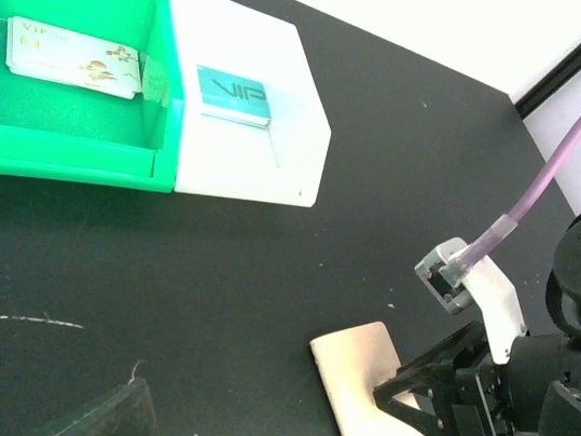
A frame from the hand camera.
Q: Which side would I find the teal credit card at column 233, row 97 on relative to my fingers, left or right? Answer in a sentence.
A: With the gripper as reference, the teal credit card at column 233, row 97 sits to the left.
Q: Please give the horizontal and the vertical move that line up the jaws with the white credit card at column 49, row 53. Measure in mm. Answer in a sentence.
A: The sideways and vertical offset from the gripper's axis to the white credit card at column 49, row 53 is 240 mm left and 78 mm up.
Q: Along the approach vector, what's the offset from the TCP to the white credit card at column 49, row 53? Measure in mm. Answer in a sentence.
A: The remaining forward travel before the fingers are even with the white credit card at column 49, row 53 is 294 mm.
